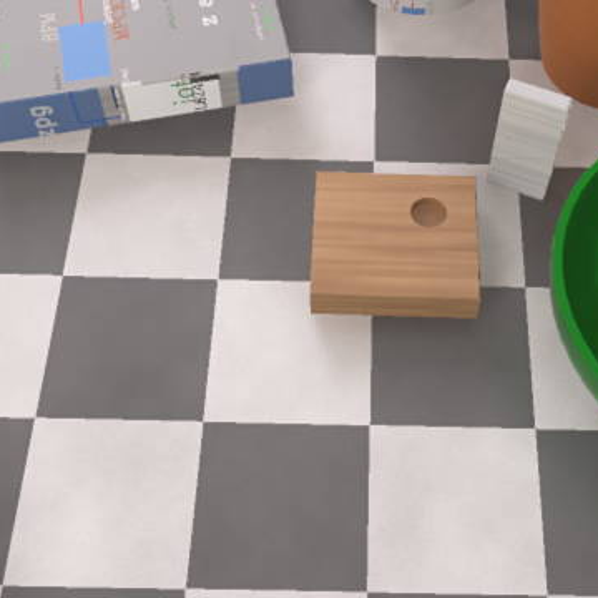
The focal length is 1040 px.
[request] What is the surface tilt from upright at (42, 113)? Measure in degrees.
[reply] 0°.
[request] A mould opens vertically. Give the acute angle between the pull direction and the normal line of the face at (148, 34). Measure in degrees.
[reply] 0°.
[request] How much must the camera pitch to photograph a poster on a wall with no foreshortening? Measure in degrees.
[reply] 59°.
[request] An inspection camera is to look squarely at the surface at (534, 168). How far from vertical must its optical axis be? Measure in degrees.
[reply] 90°.
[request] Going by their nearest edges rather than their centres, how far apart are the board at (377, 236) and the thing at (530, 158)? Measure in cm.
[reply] 0.9 cm.
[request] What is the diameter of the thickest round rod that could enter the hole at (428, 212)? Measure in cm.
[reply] 1.4 cm.
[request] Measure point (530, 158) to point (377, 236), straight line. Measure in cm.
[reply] 6.5 cm.
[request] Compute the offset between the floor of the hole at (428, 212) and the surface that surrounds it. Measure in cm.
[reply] 0.4 cm.
